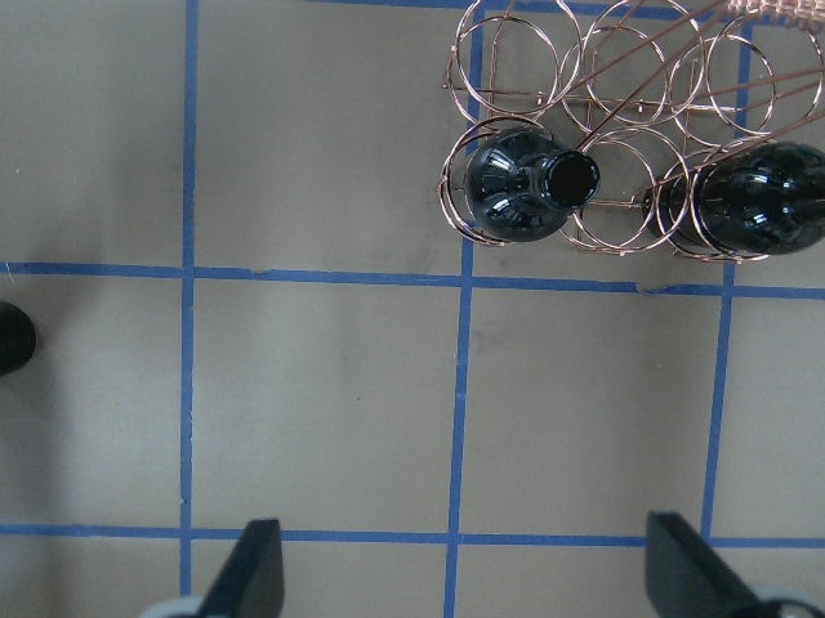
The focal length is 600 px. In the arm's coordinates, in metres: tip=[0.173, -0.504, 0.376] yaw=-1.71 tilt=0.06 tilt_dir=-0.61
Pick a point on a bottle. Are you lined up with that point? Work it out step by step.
Bottle: at (522, 206)
Going straight down, the gripper lands at: (419, 357)
Gap right in the image ≈ 0.056 m
Gap up in the image ≈ 0.109 m
Image right, in the arm's axes = (cos(yaw), sin(yaw)) = (cos(-1.71), sin(-1.71)) = (-0.139, -0.990)
Image up, in the arm's axes = (-sin(yaw), cos(yaw)) = (0.990, -0.139)
Move = gap right × image right + gap up × image up = 0.056 × (-0.139, -0.990) + 0.109 × (0.990, -0.139) = (0.100, -0.071) m
Goal = tip + move = (0.173, -0.504) + (0.100, -0.071) = (0.273, -0.575) m
Distance to move = √(0.100² + (-0.071)²) = 0.123 m
Lined up (within 0.02 m)? 0.123 ≥ 0.02, so no
